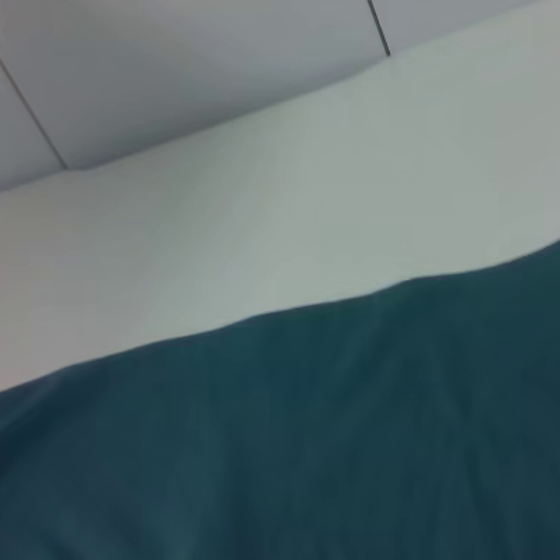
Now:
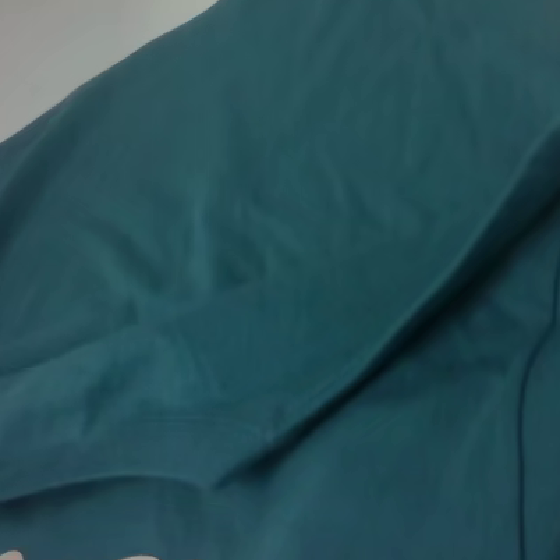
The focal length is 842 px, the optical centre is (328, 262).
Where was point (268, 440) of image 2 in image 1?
out of view
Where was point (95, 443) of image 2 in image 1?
out of view
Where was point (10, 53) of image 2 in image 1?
[2, 304]
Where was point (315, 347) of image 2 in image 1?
out of view
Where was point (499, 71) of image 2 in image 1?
[539, 508]
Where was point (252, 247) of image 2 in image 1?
out of view
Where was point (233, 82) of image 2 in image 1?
[240, 419]
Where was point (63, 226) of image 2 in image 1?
[12, 533]
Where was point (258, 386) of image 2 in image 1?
out of view
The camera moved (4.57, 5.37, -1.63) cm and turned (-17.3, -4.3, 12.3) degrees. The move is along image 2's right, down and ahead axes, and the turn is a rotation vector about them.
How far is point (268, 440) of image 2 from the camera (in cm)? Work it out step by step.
Same point in image 1: out of view, so can't triangulate
Depth ≈ 31.5 cm
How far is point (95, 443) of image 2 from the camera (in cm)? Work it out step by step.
Same point in image 1: out of view, so can't triangulate
Depth ≈ 38.0 cm
